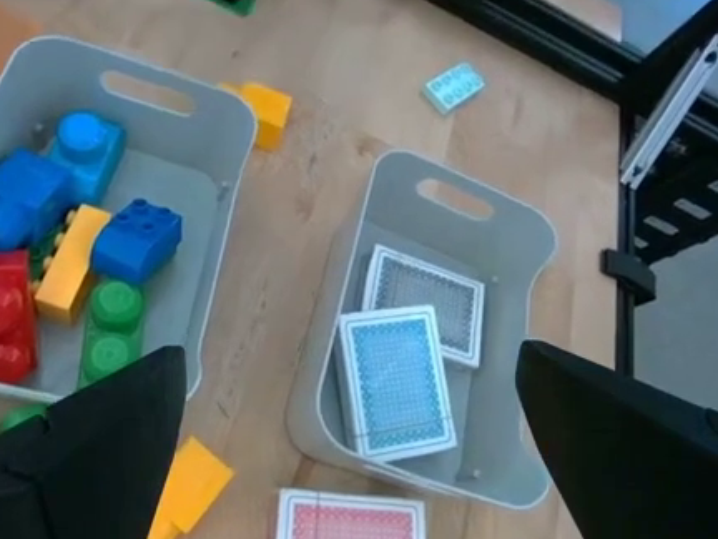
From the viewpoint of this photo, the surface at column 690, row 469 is 6.9 centimeters away.
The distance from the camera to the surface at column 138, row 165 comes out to 35.5 centimeters.
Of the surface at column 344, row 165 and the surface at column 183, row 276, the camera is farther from the surface at column 344, row 165.
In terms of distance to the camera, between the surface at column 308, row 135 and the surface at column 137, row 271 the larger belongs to the surface at column 308, row 135.
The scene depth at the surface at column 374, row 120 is 46.6 centimeters.
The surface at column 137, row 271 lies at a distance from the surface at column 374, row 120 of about 26.0 centimeters.
